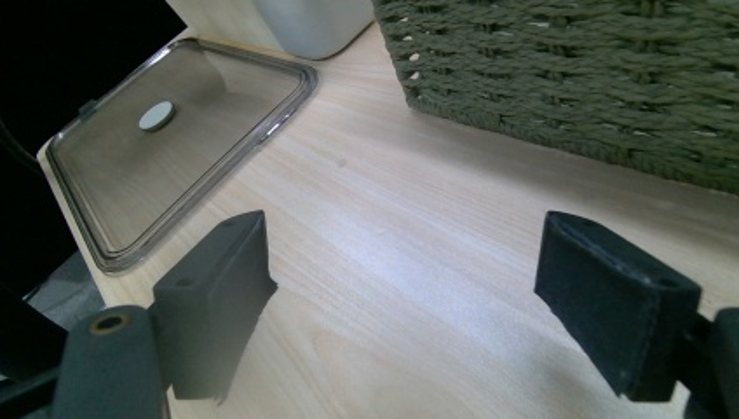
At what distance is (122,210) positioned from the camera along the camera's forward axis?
0.914 ft

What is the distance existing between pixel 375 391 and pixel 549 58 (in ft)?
0.46

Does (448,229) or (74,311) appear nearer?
(448,229)

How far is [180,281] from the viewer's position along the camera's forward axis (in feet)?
0.22

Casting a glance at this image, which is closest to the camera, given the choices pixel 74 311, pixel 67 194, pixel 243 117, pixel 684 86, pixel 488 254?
pixel 684 86

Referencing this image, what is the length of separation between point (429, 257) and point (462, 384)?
5.2 centimetres

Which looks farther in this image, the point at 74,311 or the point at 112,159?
the point at 74,311

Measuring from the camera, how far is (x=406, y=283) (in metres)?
0.16

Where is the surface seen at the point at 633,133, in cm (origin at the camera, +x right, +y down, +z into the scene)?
(9.8, -2.8, 13.9)

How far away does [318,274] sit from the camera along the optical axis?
0.18 meters

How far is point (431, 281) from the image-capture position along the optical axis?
0.513 ft

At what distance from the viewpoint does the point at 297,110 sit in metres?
0.27

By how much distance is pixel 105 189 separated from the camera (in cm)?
30.9

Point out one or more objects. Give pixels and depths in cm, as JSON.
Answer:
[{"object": "wicker basket", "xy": [558, 70], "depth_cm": 14.1}]

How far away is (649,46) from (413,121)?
0.12 metres

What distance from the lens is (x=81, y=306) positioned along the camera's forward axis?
1286 millimetres

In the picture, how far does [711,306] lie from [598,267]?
0.08 meters

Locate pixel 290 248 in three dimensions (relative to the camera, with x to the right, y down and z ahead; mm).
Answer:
(-41, 21, 197)
